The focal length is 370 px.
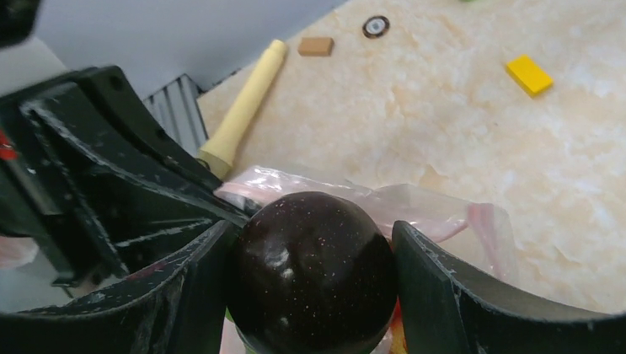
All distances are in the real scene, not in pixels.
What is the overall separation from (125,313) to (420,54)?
1.599 feet

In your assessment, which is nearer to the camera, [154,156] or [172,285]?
[172,285]

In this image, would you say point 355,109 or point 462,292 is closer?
point 462,292

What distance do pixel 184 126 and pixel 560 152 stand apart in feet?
1.691

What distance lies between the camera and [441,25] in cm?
48.3

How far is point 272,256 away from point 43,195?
0.367 ft

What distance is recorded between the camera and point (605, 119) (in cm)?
36.5

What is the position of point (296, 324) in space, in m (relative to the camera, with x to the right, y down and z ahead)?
(-0.005, 0.043, 0.106)

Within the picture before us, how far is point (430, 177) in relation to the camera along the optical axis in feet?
1.354

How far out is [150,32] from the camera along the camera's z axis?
1.827ft

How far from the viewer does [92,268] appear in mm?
184

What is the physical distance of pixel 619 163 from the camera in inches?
13.64

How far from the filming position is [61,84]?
0.523 ft

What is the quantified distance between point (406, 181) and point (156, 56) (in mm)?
447

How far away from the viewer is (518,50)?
0.429 metres

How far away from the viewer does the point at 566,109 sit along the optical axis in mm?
384

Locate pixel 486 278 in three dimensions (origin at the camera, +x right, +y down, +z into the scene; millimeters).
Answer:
(42, 25, 87)

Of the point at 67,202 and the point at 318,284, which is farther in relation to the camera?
the point at 67,202

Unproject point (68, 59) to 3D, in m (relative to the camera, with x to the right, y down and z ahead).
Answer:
(-0.362, -0.174, 0.548)

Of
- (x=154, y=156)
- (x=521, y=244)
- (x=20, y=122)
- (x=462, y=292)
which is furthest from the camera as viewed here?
(x=521, y=244)

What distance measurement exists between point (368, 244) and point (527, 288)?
0.299 m

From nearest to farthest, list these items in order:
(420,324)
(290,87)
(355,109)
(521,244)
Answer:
1. (420,324)
2. (521,244)
3. (355,109)
4. (290,87)

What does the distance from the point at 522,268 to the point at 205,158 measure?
1.278ft
